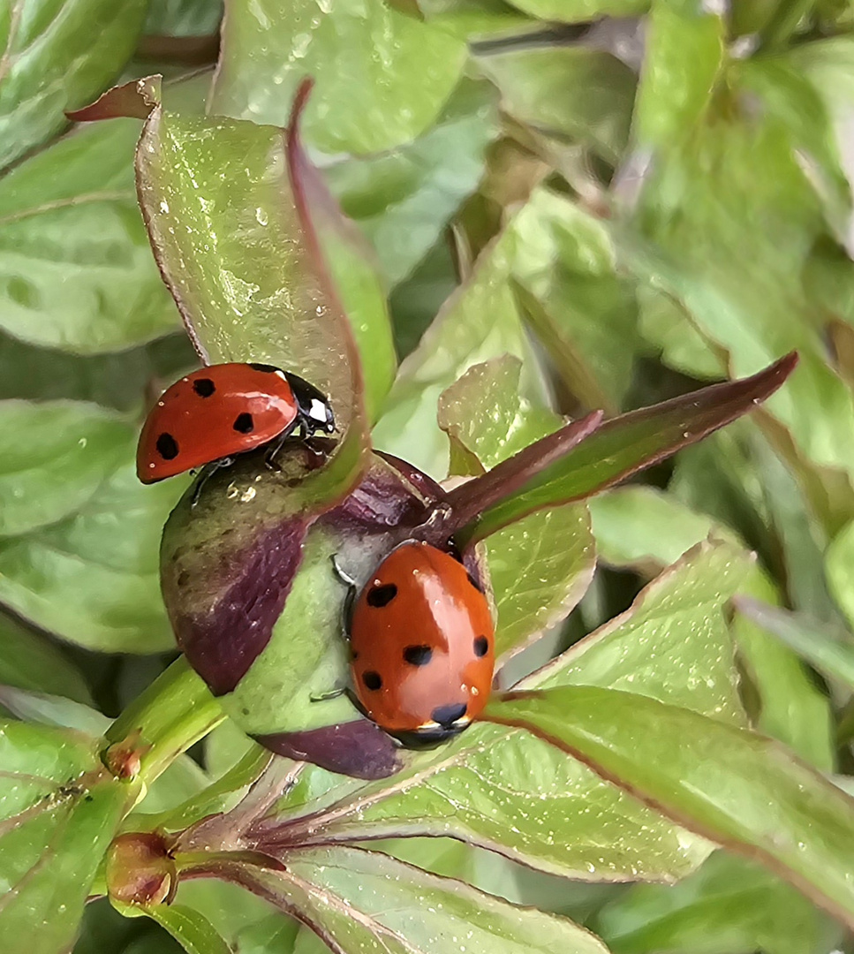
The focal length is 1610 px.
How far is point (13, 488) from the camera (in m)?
0.068
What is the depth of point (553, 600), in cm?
6.5
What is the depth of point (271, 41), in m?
0.071
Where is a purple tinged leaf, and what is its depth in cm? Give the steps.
Location: (251, 260)
Opposite edges: (159, 108), (359, 472)
Size in the image = √((359 − 159)² + (472 − 108)²) = 415 px
True size ≈ 1.3 cm
Depth = focal length × true size ÷ size in the image = 1610 × 1.3 ÷ 415 = 5.0 cm
